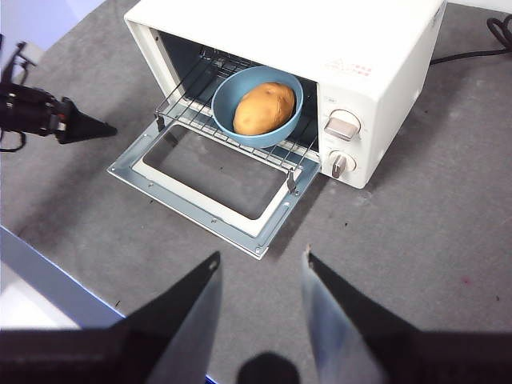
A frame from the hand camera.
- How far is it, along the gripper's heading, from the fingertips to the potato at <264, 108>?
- 13.4in
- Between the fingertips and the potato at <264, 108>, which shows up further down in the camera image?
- the fingertips
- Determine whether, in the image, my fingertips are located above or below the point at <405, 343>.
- above
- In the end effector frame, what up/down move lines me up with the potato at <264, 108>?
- 0.2in up
